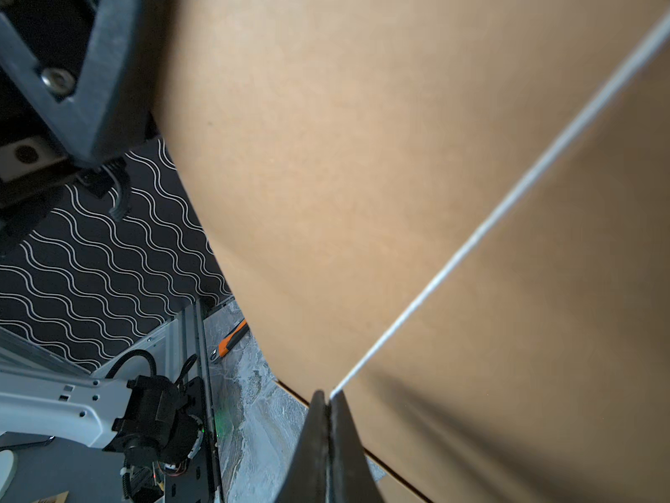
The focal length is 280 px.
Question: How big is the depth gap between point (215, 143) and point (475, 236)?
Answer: 0.030 m.

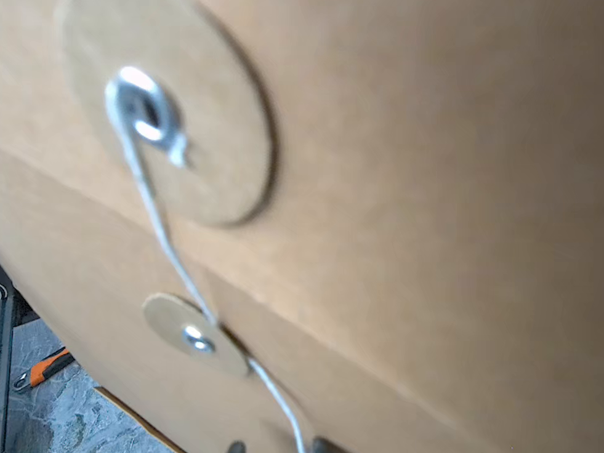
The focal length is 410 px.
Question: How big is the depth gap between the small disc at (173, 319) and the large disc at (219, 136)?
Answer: 0.044 m.

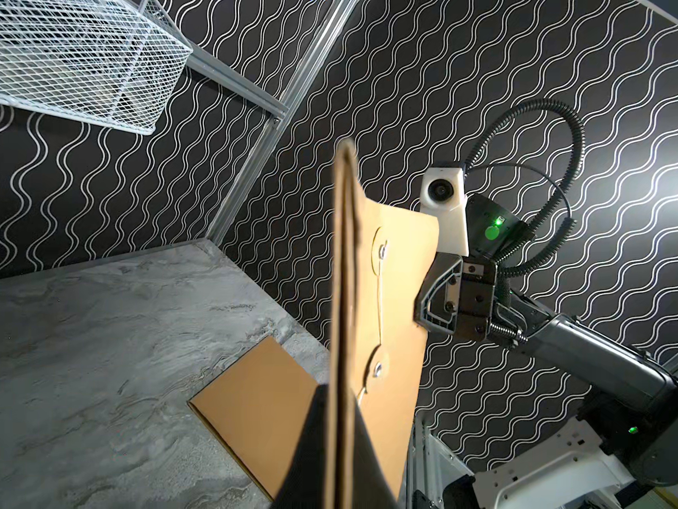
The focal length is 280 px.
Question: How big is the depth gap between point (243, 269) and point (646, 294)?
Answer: 0.297 m.

